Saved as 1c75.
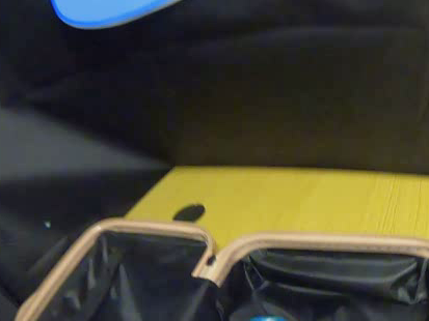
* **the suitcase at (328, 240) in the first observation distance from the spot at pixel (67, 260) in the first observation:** 356 mm
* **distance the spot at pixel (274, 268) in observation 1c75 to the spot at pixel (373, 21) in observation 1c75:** 307 mm
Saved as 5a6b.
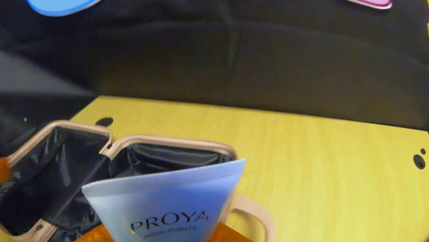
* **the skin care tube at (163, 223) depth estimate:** 68 mm
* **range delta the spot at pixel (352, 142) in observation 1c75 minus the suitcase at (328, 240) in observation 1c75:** 123 mm
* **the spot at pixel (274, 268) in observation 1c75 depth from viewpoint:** 320 mm
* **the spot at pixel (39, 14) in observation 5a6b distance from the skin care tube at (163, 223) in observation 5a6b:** 520 mm
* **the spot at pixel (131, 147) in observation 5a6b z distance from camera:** 370 mm
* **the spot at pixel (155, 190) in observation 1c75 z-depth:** 650 mm
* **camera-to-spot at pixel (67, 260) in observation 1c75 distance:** 422 mm
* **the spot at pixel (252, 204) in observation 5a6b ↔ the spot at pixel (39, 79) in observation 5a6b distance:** 604 mm
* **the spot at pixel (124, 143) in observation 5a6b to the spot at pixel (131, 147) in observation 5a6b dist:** 17 mm
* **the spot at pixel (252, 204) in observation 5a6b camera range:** 266 mm
